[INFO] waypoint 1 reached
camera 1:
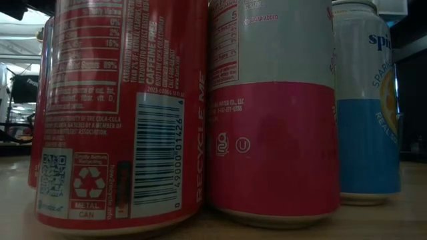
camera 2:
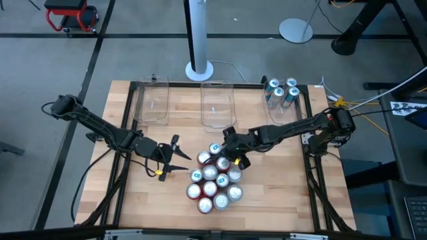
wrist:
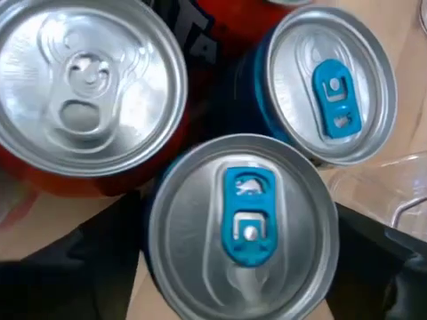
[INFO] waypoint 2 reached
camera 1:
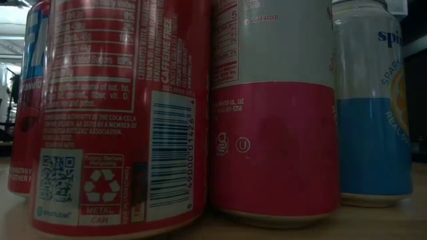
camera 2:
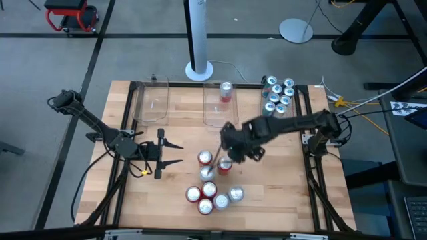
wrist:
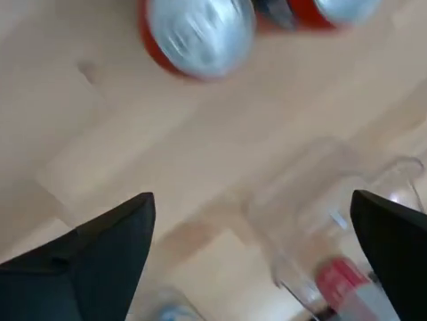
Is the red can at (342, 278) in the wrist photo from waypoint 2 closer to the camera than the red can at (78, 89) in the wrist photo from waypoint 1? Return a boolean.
False

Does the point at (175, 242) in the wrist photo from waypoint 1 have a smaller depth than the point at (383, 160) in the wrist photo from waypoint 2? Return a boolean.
True

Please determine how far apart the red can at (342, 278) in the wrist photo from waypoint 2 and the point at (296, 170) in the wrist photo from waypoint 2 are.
Approximately 16.4cm

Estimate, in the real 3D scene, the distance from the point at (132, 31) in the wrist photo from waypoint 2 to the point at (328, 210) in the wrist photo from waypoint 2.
Approximately 31.3cm

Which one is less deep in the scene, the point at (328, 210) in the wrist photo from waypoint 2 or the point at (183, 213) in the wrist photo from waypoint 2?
The point at (183, 213) in the wrist photo from waypoint 2

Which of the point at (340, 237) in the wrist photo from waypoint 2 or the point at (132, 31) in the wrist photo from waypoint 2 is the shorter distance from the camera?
The point at (132, 31) in the wrist photo from waypoint 2

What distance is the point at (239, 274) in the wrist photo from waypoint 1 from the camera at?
Approximately 7.0cm

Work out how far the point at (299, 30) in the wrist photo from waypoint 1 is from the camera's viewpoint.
Approximately 8.4cm

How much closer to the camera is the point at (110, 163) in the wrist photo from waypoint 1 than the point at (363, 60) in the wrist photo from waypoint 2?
24.2cm

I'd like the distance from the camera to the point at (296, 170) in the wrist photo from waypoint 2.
Approximately 34.3cm

